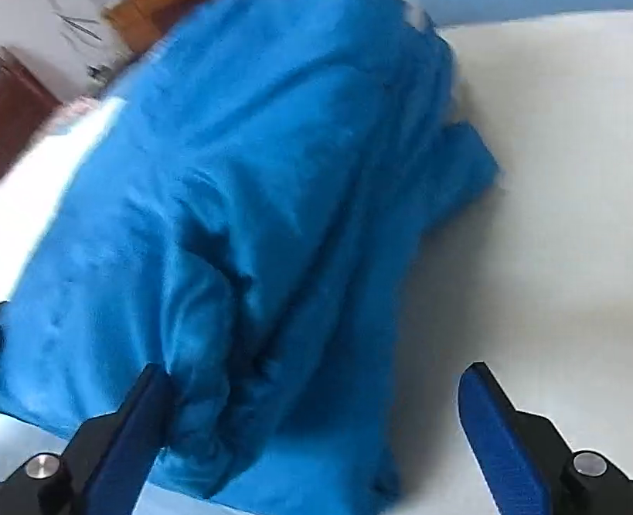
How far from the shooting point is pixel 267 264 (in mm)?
122

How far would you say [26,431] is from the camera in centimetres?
25.1

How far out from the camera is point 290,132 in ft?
0.45

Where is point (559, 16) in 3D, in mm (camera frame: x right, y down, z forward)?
(172, -169, 274)

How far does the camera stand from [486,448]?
0.09m

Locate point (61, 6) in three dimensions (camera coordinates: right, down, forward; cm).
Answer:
(-159.2, -154.7, 235.7)

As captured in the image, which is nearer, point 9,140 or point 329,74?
point 329,74

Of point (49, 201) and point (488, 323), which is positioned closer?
point (488, 323)

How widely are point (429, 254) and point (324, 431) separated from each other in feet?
0.33

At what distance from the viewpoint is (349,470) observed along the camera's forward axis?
132 mm

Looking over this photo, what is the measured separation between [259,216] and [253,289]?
0.064 feet

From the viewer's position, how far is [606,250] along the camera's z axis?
16.4 centimetres

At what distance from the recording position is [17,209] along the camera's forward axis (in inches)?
24.37

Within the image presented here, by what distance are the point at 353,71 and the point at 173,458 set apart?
12.8 cm

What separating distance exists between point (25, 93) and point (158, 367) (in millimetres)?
2764

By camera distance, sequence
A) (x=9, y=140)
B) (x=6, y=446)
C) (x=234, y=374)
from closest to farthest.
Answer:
(x=234, y=374)
(x=6, y=446)
(x=9, y=140)

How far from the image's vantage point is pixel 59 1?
2.34m

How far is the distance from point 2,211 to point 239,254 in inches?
29.46

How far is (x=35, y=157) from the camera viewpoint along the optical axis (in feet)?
2.51

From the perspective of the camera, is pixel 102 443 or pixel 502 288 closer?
pixel 102 443

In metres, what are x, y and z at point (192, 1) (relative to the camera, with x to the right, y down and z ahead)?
(-0.702, -1.440, 2.359)

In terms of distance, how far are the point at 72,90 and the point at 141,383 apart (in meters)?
2.99

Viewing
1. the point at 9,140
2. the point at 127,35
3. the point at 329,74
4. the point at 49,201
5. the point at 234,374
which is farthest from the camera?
the point at 127,35
